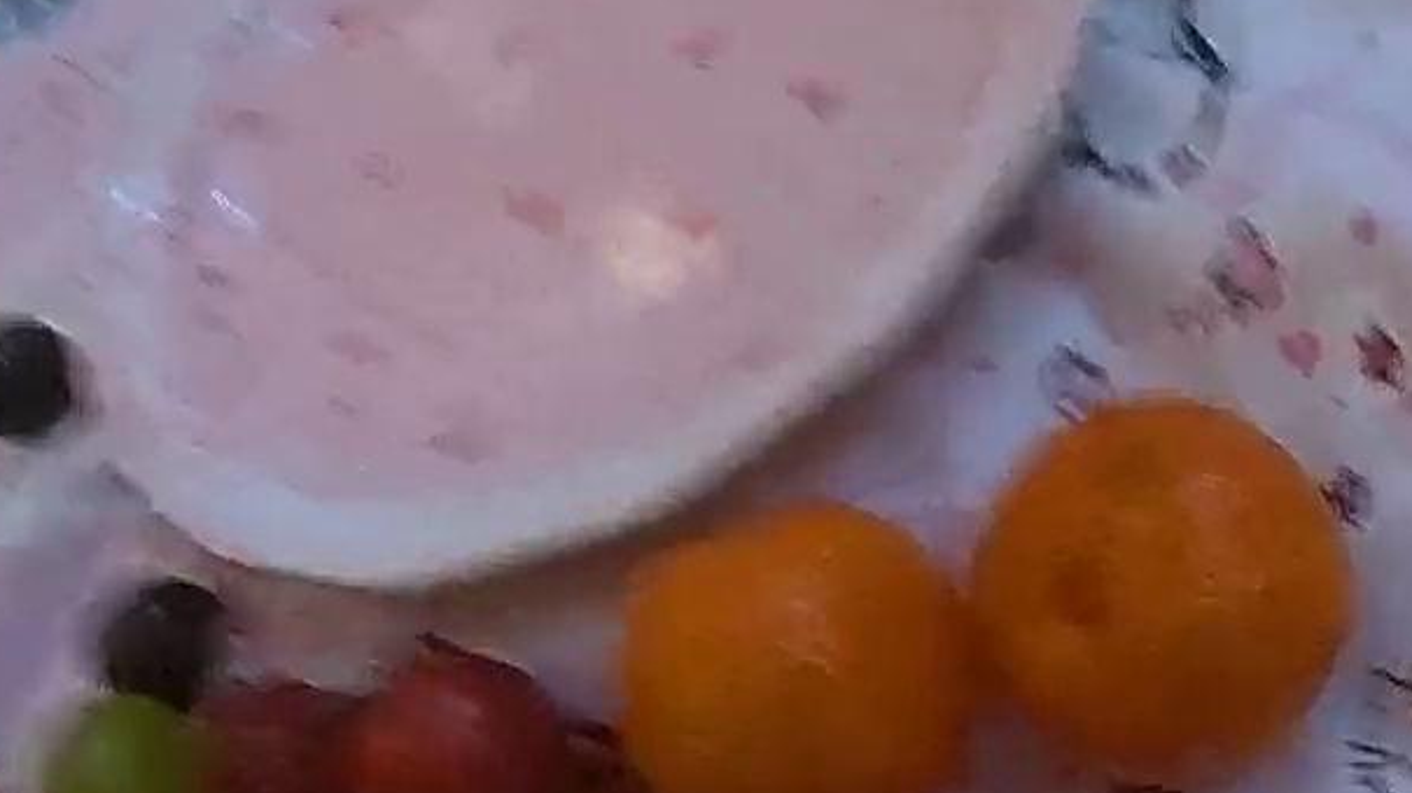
[request] If the robot picked up the pink plate seen at x=633, y=61, would it need to carry it left or right to reach the orange seen at x=1165, y=577?
[reply] Right.
[request] Please say whether the orange seen at x=1165, y=577 is narrow enough for gripper fingers that open to 62 millimetres. Answer yes or no.
[reply] Yes.
[request] Okay, so there's the pink plate seen at x=633, y=61. Is the orange seen at x=1165, y=577 farther from the camera than that, or closer?
[reply] Closer.
[request] If the robot picked up the pink plate seen at x=633, y=61 and carried it over to the orange seen at x=1165, y=577, would it move up or down in the image?
[reply] Down.
